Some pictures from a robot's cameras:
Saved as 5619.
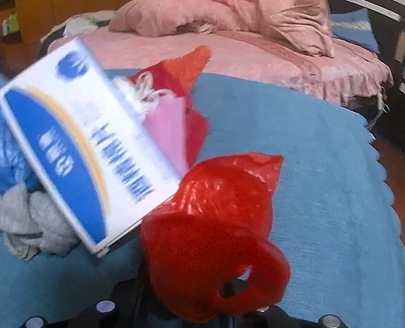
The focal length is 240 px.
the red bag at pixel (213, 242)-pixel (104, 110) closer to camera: The red bag at pixel (213, 242).
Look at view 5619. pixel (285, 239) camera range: 14.1cm.
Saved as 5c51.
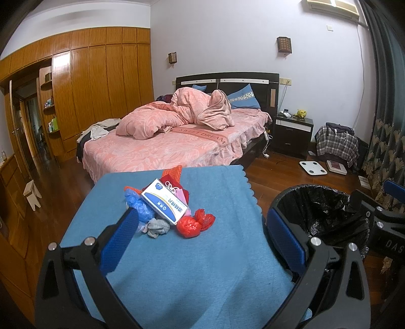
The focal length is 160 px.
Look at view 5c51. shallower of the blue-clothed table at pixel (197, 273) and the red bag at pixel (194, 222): The blue-clothed table.
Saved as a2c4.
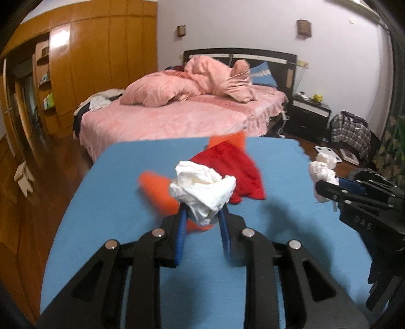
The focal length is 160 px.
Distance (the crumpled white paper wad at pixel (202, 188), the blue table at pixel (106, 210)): 22.8cm.
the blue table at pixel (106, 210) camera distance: 23.2cm.
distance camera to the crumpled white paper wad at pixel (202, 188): 9.8cm.
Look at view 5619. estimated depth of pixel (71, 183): 9.5cm.
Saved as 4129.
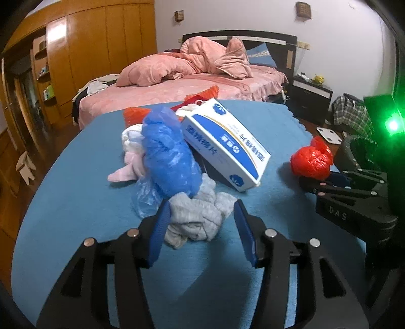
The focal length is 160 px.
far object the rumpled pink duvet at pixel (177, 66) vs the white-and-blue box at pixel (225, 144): The rumpled pink duvet.
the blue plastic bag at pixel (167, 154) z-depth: 13.6cm.
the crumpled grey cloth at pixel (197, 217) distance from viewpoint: 12.2cm.
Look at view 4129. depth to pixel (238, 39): 82.5cm.
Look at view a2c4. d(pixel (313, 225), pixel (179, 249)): 24.7cm.
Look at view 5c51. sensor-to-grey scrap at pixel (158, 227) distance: 31.8cm.
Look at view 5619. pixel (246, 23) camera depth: 100.9cm.
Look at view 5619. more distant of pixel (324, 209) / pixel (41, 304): Pixel (324, 209).
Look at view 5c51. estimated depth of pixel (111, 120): 166.9cm.
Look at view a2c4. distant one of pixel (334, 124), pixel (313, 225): Pixel (334, 124).
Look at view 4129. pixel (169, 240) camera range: 12.5cm.
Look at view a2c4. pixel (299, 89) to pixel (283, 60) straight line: 45.5cm.
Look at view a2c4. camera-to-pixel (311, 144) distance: 152.2cm.
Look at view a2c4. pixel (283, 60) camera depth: 151.3cm.
